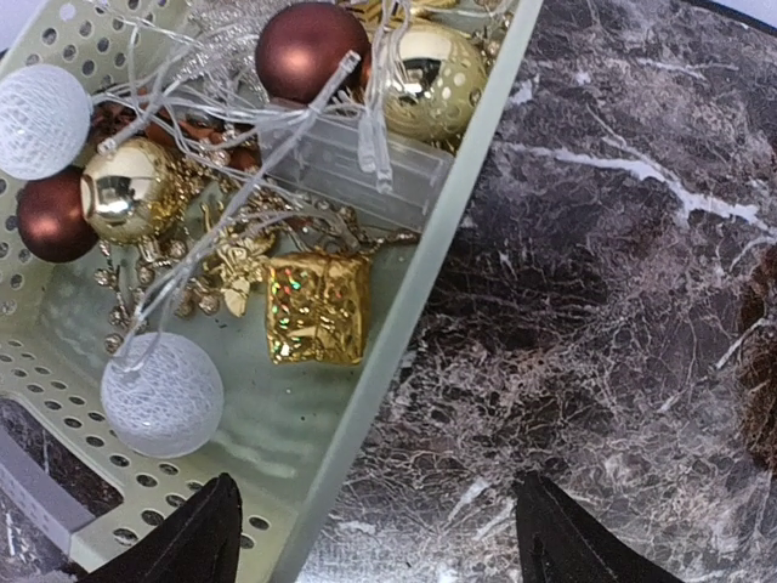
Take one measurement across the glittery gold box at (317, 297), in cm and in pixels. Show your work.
Physical size ≈ 3.8 cm
Edges: (317, 248), (317, 361)
Size in the image = 361 - 248 = 113 px
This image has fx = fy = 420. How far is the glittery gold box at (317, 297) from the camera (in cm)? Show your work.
Distance = focal length · physical size / size in the image = 420 · 3.8 / 113 = 14.1 cm
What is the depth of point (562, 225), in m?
0.16
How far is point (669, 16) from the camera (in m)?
0.17
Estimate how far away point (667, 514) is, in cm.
14.3
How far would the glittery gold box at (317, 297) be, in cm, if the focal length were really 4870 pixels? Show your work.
Distance = focal length · physical size / size in the image = 4870 · 3.8 / 113 = 163.8 cm
